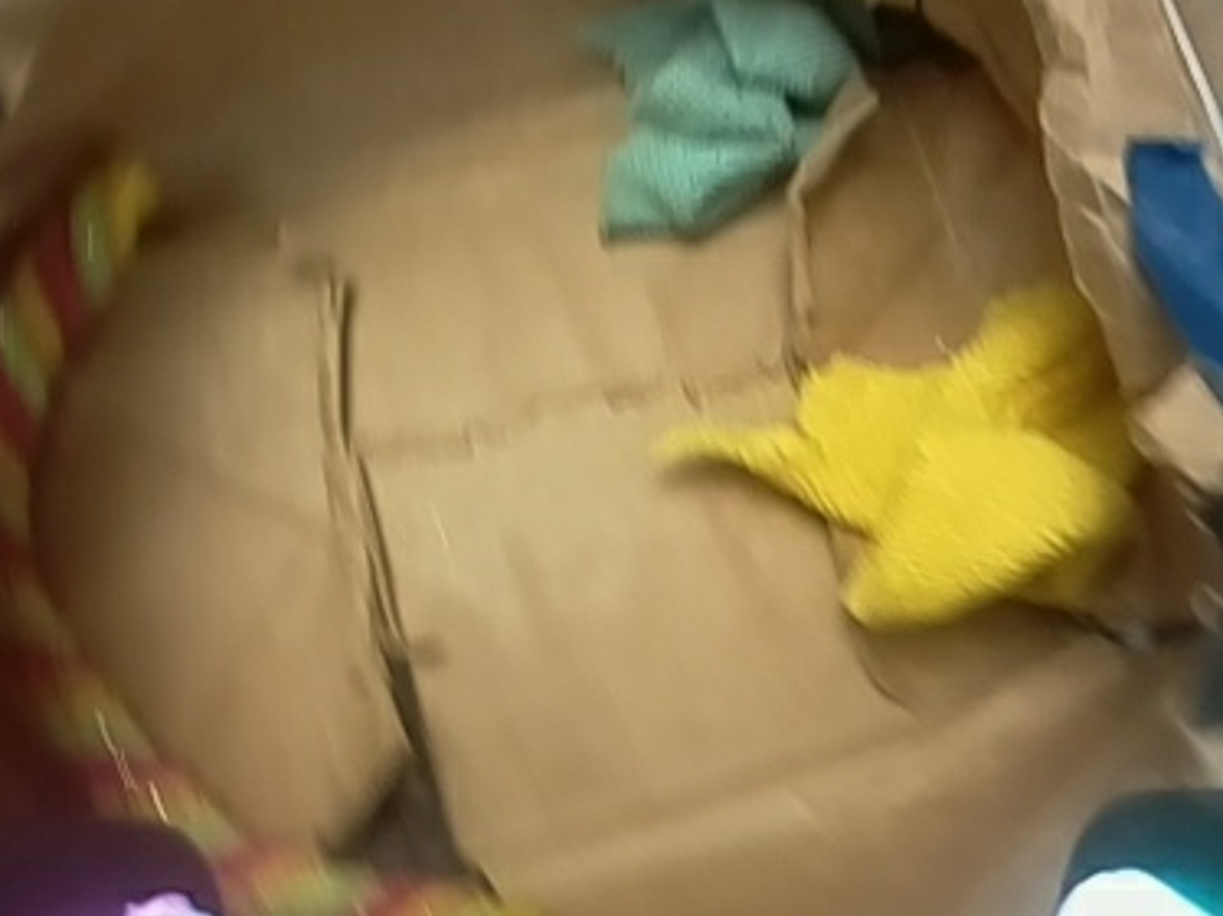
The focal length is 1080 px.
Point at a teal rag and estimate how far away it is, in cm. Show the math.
Pixel: (721, 96)
Endpoints: (629, 111), (840, 93)
Size in pixels = sqrt((840 - 629)^2 + (111 - 93)^2) = 212 px
Physical size: about 4.8 cm
Depth = focal length * physical size / size in pixels = 1080 * 4.8 / 212 = 24.5 cm
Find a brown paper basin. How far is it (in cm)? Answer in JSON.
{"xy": [600, 691], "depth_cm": 24.0}
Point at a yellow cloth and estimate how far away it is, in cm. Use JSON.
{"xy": [969, 479], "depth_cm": 19.8}
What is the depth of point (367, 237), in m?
0.254
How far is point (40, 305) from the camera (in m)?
0.230
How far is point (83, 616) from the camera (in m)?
0.234
